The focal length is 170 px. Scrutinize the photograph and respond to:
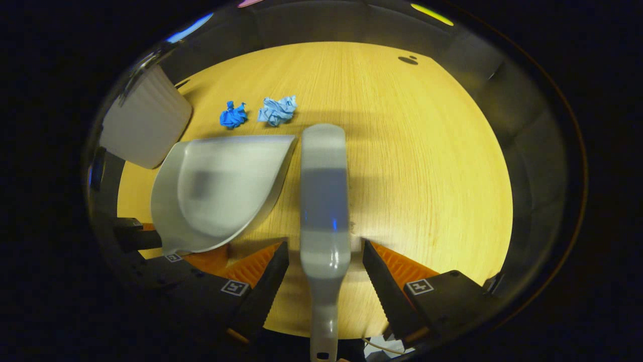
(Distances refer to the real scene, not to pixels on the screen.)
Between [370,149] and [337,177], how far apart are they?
85 millimetres

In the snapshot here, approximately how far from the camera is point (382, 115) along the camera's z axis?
177 mm

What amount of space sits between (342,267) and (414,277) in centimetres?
4.9

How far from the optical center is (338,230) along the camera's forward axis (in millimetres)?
94

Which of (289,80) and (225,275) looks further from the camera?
(289,80)

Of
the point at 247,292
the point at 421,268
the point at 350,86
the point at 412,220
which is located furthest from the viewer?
the point at 350,86

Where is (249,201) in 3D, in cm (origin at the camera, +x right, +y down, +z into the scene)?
(-7.6, 2.0, 15.3)

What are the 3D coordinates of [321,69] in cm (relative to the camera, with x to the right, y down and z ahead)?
(-0.2, -23.1, 21.3)

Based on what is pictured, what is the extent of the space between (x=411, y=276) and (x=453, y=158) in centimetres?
17.3

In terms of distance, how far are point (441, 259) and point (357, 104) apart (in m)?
0.237

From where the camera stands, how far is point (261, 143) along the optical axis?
0.169 m

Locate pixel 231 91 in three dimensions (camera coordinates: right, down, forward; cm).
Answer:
(-16.9, -19.6, 21.3)

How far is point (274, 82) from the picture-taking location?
0.208m

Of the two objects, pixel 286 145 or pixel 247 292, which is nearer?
pixel 247 292

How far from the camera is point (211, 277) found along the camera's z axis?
0.201 ft

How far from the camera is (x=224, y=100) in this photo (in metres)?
0.207

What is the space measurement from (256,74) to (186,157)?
22.1cm

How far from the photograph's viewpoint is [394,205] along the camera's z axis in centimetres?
14.6

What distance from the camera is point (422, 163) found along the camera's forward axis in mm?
156

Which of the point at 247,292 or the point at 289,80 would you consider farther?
the point at 289,80

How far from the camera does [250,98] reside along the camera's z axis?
0.201m

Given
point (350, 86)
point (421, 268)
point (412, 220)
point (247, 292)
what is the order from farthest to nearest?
point (350, 86) > point (412, 220) > point (421, 268) > point (247, 292)

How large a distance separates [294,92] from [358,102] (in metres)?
0.096
